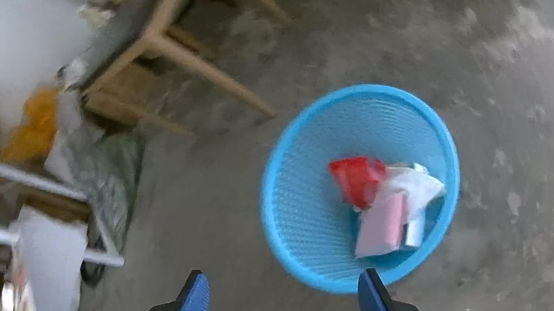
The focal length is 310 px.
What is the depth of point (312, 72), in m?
0.753
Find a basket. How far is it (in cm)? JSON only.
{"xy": [306, 202], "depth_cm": 45.5}
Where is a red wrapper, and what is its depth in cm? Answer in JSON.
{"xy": [355, 178], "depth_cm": 46.6}
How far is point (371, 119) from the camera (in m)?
0.439
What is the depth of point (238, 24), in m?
1.062
